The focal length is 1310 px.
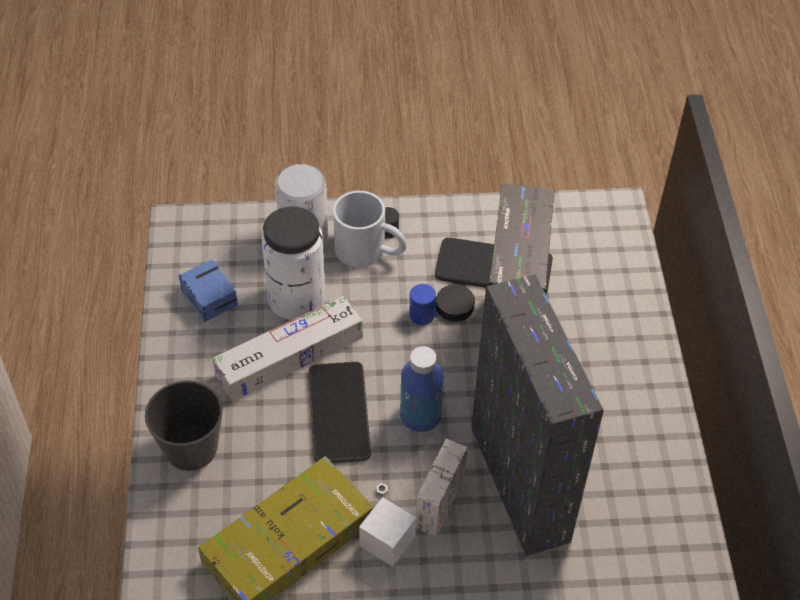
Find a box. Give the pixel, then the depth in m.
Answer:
[287,348], 1.638 m

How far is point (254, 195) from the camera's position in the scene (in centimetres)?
266.4

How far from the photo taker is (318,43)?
9.682 ft

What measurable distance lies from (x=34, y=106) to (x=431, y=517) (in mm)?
1691

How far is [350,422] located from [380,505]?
0.480 ft

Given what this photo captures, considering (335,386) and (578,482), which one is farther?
(335,386)

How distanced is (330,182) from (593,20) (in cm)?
78.1

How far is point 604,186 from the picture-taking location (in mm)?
2692

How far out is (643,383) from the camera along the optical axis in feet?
5.445

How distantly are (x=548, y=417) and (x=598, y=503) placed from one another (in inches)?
11.86

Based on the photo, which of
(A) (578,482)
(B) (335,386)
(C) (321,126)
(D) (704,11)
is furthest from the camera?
(D) (704,11)

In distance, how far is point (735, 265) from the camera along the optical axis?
5.137ft

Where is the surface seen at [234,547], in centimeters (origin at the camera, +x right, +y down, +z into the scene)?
(-18.5, 27.7, 146.9)

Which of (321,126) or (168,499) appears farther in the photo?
(321,126)

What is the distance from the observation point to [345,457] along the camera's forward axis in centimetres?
157.7

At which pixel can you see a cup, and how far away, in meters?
(185, 423), 1.601 meters

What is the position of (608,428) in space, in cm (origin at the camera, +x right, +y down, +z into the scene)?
(25.7, 15.8, 161.7)

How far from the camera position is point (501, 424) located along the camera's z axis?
1471 mm

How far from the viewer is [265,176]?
269.7 centimetres
